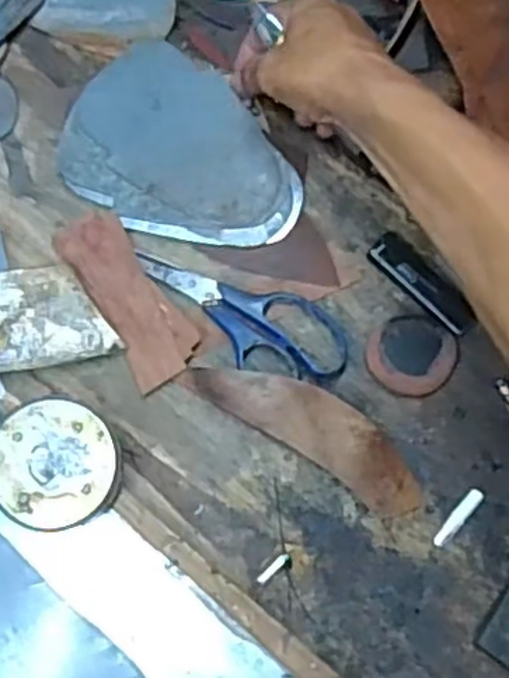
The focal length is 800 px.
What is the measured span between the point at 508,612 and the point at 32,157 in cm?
42.4

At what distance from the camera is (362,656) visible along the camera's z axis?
0.47m

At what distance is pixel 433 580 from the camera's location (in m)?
0.49

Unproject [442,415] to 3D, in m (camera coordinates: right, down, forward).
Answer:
(0.120, 0.050, 0.522)

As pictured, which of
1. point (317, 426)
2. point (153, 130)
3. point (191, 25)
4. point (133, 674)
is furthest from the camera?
point (191, 25)

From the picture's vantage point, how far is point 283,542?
0.49m

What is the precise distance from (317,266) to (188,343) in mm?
102

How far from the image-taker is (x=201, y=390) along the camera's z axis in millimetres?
507

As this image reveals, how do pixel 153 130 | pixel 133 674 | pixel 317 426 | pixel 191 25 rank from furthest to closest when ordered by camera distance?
pixel 191 25
pixel 153 130
pixel 317 426
pixel 133 674

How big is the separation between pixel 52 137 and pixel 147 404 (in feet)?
0.65

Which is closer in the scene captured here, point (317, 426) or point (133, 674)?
point (133, 674)

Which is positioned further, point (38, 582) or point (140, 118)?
point (140, 118)

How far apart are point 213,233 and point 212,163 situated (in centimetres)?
4.7

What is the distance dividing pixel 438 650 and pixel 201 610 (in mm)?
147

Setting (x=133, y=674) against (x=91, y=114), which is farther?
(x=91, y=114)

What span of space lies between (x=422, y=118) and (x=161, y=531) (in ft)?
0.88

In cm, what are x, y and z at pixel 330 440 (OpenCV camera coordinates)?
(4.6, 6.3, 49.2)

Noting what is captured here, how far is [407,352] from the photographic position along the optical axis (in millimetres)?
520

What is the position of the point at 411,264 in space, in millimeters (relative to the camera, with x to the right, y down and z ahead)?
(101, -48, 536)

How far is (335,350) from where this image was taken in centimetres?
52.2

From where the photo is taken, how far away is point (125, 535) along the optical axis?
1.508 ft

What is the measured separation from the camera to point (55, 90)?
56.2 cm

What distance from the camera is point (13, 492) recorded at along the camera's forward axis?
1.451ft
